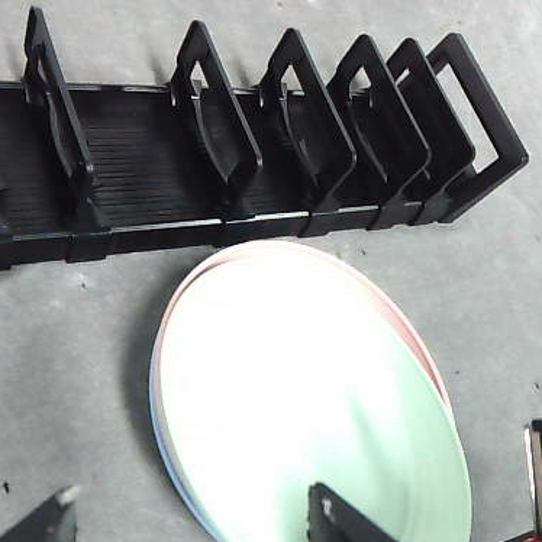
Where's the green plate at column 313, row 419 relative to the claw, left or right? Right
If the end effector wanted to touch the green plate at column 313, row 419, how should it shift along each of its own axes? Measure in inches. Right 2.9 inches, down 4.4 inches and forward 10.1 inches
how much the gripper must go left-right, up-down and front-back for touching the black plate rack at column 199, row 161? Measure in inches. Right 0.1 inches, up 1.4 inches and forward 13.5 inches
